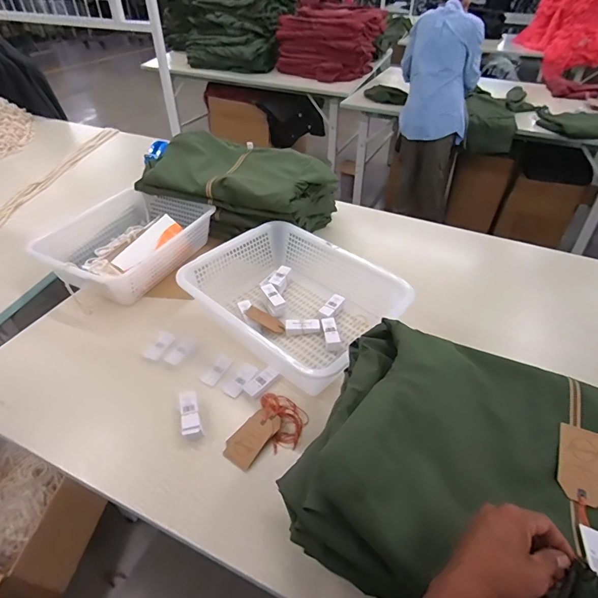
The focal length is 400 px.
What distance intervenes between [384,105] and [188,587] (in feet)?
8.32

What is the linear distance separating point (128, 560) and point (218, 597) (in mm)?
305

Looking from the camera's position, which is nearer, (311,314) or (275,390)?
(275,390)

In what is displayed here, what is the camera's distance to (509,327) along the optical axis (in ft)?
3.85

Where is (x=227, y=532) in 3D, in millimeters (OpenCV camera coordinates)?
(-115, 373, 636)

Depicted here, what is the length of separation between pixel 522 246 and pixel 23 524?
1.74 metres

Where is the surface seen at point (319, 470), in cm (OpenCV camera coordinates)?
(2.5, 21.0, 48.8)

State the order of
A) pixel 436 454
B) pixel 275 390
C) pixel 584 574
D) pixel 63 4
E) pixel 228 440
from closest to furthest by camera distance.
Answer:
pixel 584 574, pixel 436 454, pixel 228 440, pixel 275 390, pixel 63 4

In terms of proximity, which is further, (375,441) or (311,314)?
(311,314)

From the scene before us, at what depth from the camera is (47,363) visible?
2.915ft

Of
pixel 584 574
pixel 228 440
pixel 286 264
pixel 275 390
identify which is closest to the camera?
pixel 584 574

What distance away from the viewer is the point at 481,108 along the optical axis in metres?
2.41

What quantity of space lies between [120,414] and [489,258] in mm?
1155

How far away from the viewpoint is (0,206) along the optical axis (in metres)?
1.29

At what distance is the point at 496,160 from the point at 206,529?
8.271 ft

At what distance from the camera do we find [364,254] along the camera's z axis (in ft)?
4.48

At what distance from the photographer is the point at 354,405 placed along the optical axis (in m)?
0.58

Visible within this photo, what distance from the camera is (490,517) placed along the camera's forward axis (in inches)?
15.14

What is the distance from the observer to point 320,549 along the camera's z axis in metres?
0.51

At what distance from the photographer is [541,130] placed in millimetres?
2197

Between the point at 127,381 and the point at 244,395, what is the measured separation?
0.832 feet

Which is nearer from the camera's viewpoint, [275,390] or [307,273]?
[275,390]

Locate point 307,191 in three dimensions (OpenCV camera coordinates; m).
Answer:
(0.024, -0.309, 1.147)
